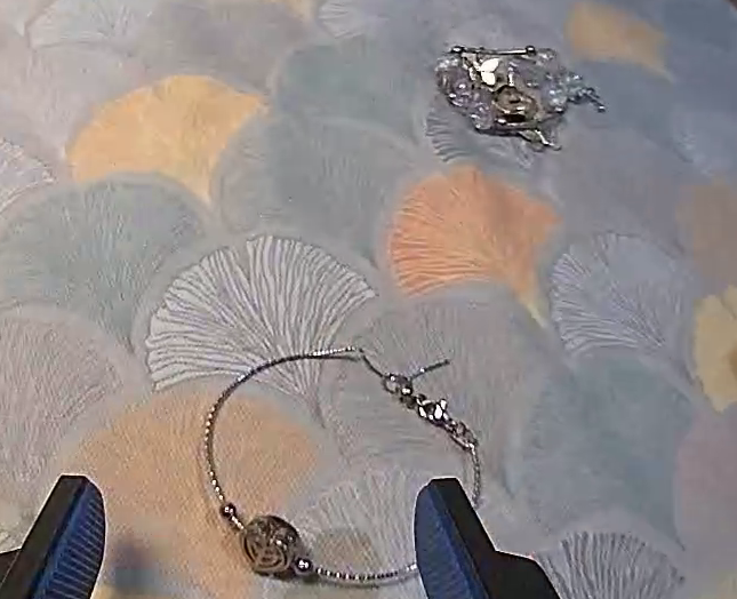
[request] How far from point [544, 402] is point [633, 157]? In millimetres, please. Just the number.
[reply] 106
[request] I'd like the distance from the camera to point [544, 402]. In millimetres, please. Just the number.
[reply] 169
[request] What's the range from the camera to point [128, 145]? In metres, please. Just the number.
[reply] 0.189
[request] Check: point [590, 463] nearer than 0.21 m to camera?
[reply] yes
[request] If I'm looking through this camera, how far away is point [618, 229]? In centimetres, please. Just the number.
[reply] 20.8
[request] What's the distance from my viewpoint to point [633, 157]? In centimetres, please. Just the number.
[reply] 22.8
